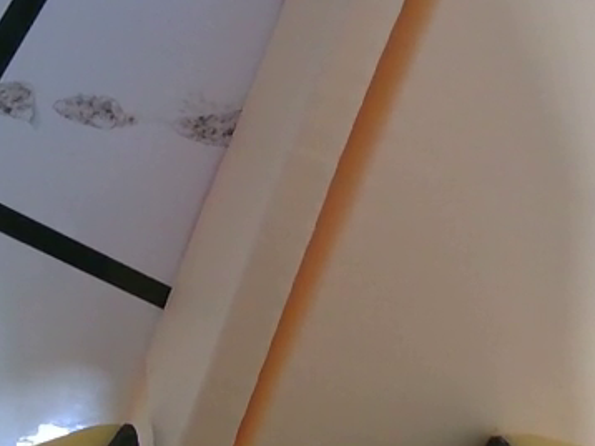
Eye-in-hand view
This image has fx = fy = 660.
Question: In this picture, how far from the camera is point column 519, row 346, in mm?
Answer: I'd say 97 mm.

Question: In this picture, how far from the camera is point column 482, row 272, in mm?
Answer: I'd say 94 mm.

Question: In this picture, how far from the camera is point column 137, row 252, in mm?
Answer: I'd say 108 mm.

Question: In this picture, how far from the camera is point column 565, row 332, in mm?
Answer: I'd say 100 mm.

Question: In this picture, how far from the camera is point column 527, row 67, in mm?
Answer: I'd say 93 mm.

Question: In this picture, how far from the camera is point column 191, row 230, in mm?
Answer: I'd say 110 mm.

